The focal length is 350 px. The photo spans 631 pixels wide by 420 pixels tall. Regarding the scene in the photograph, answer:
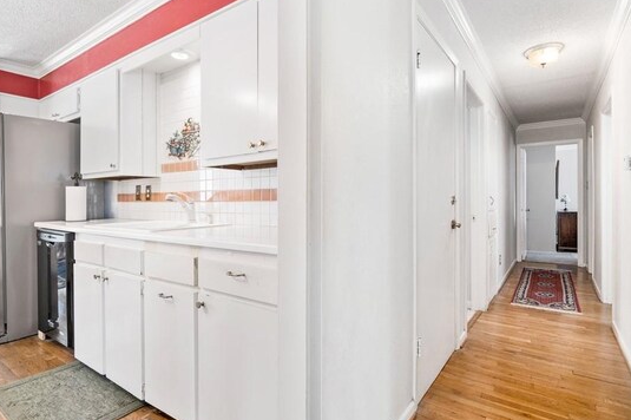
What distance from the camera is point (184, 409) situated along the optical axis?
5.39 ft

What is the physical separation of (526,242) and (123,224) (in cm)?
763

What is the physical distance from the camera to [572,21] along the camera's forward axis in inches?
100

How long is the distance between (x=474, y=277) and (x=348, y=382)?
2.60 metres

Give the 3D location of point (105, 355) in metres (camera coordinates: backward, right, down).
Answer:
(-2.12, -1.23, 0.85)

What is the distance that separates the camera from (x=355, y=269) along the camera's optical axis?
4.19 feet

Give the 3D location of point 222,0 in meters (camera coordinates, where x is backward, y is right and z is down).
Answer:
(-2.11, -0.57, -1.28)

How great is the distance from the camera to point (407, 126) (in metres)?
1.67

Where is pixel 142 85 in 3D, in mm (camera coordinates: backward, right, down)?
(-2848, -1405, -1013)

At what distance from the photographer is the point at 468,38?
2705 millimetres

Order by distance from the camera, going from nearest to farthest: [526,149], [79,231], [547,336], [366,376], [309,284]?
[309,284] < [366,376] < [79,231] < [547,336] < [526,149]

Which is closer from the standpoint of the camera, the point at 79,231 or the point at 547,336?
the point at 79,231

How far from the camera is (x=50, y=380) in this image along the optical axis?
224cm

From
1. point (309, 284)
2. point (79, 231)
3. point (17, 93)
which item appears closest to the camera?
point (309, 284)

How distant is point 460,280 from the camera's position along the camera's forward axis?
2619mm

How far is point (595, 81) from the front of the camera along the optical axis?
374 cm

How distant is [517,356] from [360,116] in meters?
2.20

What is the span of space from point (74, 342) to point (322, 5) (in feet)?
8.72

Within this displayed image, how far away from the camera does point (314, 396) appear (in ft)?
3.64

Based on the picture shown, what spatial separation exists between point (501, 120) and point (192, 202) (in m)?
3.96

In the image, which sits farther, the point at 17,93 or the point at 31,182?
the point at 17,93

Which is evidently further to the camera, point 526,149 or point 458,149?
point 526,149

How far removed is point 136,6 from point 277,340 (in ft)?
8.96
